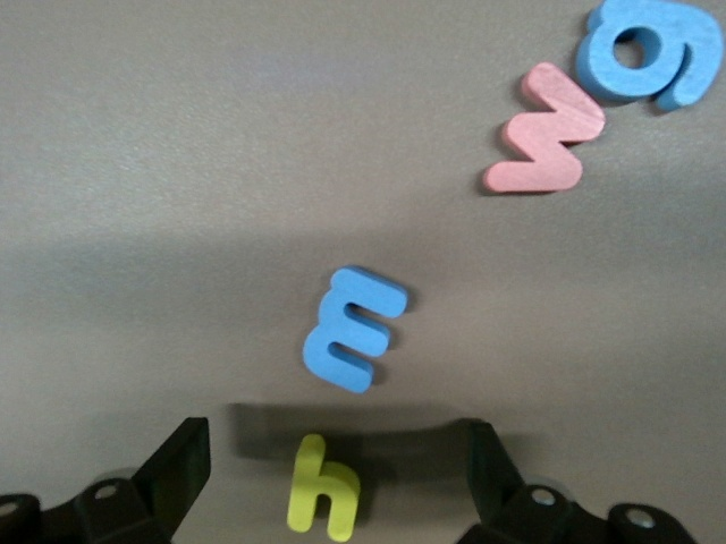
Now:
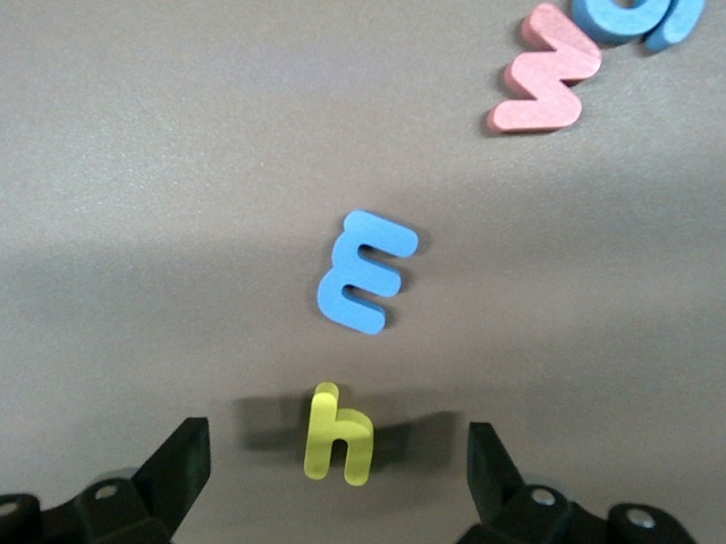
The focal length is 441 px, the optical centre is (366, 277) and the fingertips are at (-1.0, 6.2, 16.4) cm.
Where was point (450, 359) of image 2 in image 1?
[440, 420]
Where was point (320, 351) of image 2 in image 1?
[307, 404]
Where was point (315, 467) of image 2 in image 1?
[299, 520]
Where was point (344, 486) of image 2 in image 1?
[328, 540]
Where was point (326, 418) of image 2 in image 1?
[310, 472]
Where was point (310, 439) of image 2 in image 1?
[293, 492]
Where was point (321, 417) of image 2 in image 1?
[305, 471]
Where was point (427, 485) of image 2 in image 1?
out of view
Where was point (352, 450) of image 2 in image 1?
[336, 507]
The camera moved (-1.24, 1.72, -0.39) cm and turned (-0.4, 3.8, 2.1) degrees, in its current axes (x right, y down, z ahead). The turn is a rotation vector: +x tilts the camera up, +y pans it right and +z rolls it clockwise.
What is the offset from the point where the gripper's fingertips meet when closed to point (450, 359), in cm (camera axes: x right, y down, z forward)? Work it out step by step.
Match in image 1: (440, 420)
Lens distortion: small
With the camera's turn undone = (440, 420) rotated by (0.4, -3.8, -2.1) degrees = (415, 413)
Shift in y = 413 - 359 = 54 px
Pixels from centre = 413 - 277 = 136 px
Depth = (focal length × move down - pixels from centre × move ahead) / shift = (441 × 1.72 - 136 × (-0.39)) / 54 = (758.52 - (-53.04)) / 54 = 811.56 / 54 = 15.0 cm
Right of the camera = (x - centre x) × depth / focal length = (450 - 366) × 15.0 / 441 = 2.9 cm
Down from the camera = (y - centre y) × depth / focal length = (359 - 277) × 15.0 / 441 = 2.8 cm
From the fingertips = (right, down, depth) - fingertips = (2.9, 2.8, 15.0) - (-1.0, 6.2, 16.4) = (3.9, -3.4, -1.4) cm
Would the fingertips close on that exact spot? no
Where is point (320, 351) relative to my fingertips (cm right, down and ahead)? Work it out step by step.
Match in image 1: (307, 404)
Lens distortion: small
With the camera's turn undone = (307, 404) rotated by (0.4, -3.8, -2.1) degrees = (282, 405)
Shift in y = 405 - 351 = 54 px
Pixels from centre = 405 - 277 = 128 px
Depth = (focal length × move down - pixels from centre × move ahead) / shift = (441 × 1.72 - 128 × (-0.39)) / 54 = (758.52 - (-49.92)) / 54 = 808.44 / 54 = 15.0 cm
Right of the camera = (x - centre x) × depth / focal length = (320 - 366) × 15.0 / 441 = -1.6 cm
Down from the camera = (y - centre y) × depth / focal length = (351 - 277) × 15.0 / 441 = 2.5 cm
From the fingertips = (right, down, depth) - fingertips = (-1.6, 2.5, 15.0) - (-1.0, 6.2, 16.4) = (-0.6, -3.7, -1.4) cm
Would the fingertips close on that exact spot? no
